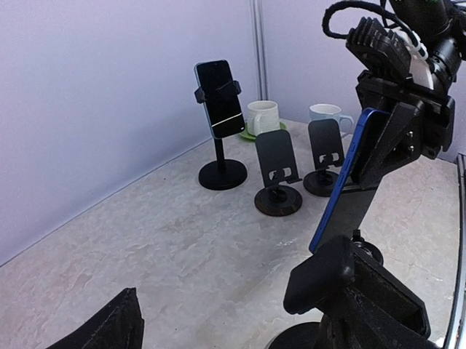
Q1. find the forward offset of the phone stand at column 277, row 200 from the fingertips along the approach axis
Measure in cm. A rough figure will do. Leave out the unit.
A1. 36

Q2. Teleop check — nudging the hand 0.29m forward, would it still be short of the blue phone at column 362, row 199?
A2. nope

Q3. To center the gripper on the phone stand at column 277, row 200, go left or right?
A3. right

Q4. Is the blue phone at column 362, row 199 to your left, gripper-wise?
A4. nope

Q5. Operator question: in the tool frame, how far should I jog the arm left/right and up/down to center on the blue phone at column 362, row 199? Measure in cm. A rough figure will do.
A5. 12 right / 3 down

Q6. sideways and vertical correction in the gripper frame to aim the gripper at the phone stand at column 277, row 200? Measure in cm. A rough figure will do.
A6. 9 right / 17 down

